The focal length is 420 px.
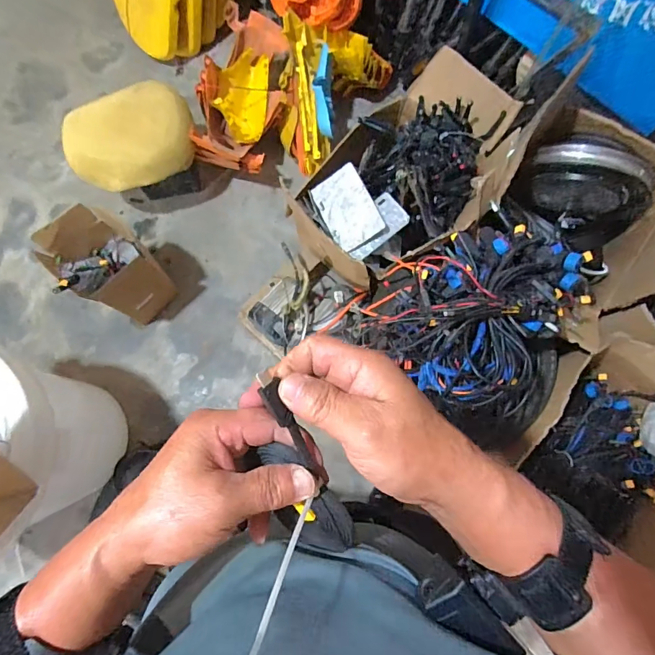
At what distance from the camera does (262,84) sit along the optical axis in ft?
4.361

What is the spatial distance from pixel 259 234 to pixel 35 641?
130.5 cm

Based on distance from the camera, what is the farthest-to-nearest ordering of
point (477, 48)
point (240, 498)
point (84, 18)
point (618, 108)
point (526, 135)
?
point (84, 18) > point (477, 48) > point (618, 108) > point (526, 135) > point (240, 498)

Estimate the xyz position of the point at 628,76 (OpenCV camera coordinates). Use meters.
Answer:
(0.696, -0.580, 0.971)

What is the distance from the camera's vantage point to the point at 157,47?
4.749ft

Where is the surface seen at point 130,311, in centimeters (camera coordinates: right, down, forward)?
(-56.1, -4.5, 119.8)

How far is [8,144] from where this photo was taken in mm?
1461

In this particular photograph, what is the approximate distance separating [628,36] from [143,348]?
4.816ft

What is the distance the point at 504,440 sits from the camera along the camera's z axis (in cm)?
82.0

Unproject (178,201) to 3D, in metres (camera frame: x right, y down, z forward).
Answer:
(-0.509, -0.430, 1.438)

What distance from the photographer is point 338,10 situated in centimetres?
123.3

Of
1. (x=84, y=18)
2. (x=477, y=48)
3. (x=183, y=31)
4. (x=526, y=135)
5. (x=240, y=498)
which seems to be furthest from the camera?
(x=84, y=18)

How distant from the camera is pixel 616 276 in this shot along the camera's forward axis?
963 millimetres

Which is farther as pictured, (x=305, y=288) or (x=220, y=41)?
(x=220, y=41)

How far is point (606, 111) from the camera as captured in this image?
1.042 metres

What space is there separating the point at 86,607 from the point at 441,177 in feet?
3.420

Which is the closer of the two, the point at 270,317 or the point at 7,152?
the point at 270,317

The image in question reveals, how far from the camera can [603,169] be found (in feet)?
2.971

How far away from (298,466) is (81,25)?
6.362 ft

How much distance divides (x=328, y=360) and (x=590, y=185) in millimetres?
959

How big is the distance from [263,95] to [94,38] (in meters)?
0.752

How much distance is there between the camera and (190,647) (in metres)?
0.234
